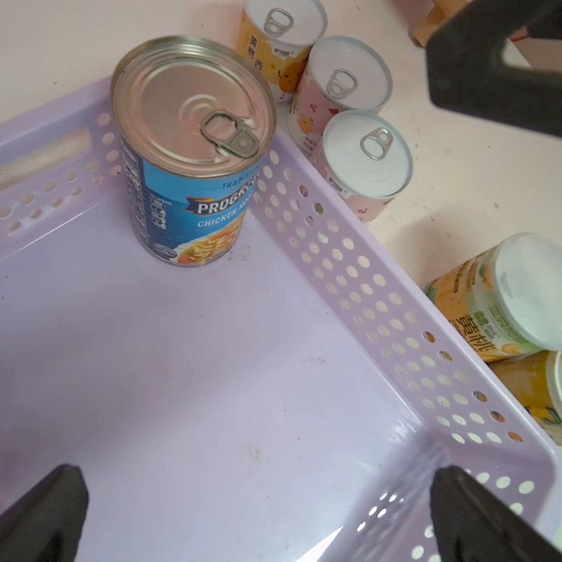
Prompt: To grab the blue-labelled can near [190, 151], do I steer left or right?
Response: Left, I think.

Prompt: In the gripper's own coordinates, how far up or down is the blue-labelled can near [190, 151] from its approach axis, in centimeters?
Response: Move 5.9 centimeters up.

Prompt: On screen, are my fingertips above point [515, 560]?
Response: Yes.

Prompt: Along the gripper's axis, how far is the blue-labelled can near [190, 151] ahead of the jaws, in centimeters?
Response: That'd be 12.8 centimeters.

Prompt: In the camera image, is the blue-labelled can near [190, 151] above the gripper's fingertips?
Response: Yes.

